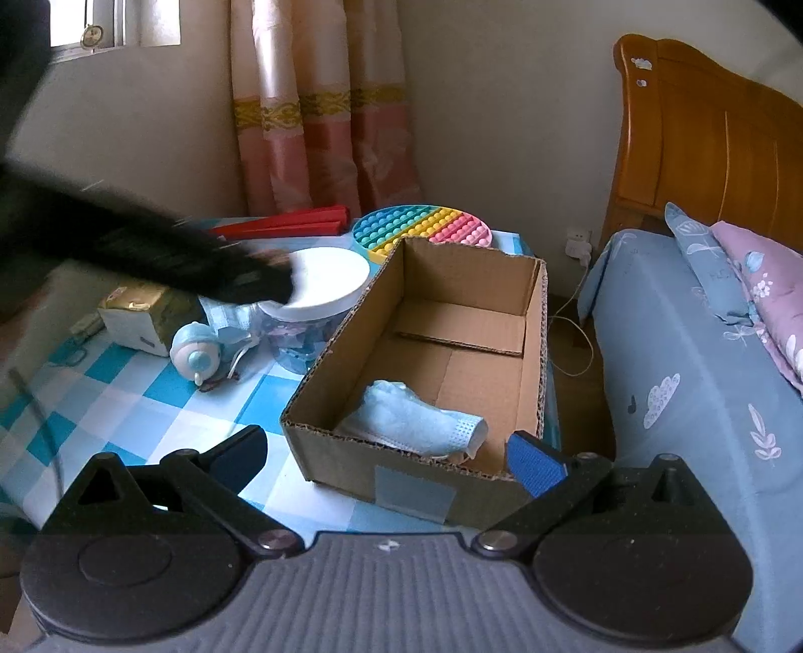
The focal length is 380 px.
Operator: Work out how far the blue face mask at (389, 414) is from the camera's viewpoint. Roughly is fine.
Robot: 22 centimeters
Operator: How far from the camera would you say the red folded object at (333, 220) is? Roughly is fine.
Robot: 51 centimeters
